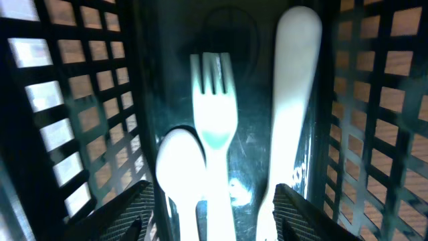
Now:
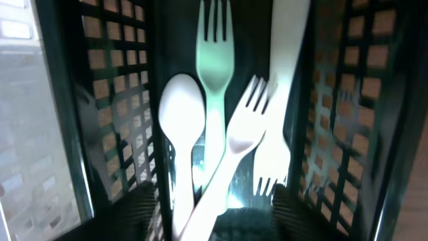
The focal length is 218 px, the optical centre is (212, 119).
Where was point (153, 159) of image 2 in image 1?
[154, 224]
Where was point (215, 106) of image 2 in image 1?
[217, 162]
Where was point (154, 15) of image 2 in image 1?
[143, 68]
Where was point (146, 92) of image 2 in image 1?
[140, 159]
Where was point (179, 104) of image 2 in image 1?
[178, 164]
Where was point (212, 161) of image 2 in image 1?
[218, 215]
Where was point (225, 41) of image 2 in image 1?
[225, 93]
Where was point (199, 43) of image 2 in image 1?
[196, 97]
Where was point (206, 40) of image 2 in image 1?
[203, 93]
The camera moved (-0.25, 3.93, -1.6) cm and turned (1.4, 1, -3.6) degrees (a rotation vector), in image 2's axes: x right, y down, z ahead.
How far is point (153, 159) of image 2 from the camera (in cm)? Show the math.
Match in image 1: (154, 224)
Lens distortion: small
With the camera's turn undone = (154, 224) rotated by (-1.4, -1, 3.6) degrees = (142, 227)
Disparity in y = 227 - 159 = 68 px
Pixels from centre = 227 - 119 = 108 px
Depth = (focal length * move down - pixels from centre * move ahead) / disparity = (218 * 3.93 - 108 * (-1.6)) / 68 = (856.74 - (-172.8)) / 68 = 1029.54 / 68 = 15.1 cm
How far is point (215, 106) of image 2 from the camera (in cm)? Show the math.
Match in image 1: (217, 162)
Lens distortion: small
With the camera's turn undone = (217, 162) rotated by (-1.4, -1, 3.6) degrees = (210, 168)
Disparity in y = 168 - 106 = 62 px
Pixels from centre = 168 - 119 = 49 px
Depth = (focal length * move down - pixels from centre * move ahead) / disparity = (218 * 3.93 - 49 * (-1.6)) / 62 = (856.74 - (-78.4)) / 62 = 935.14 / 62 = 15.1 cm
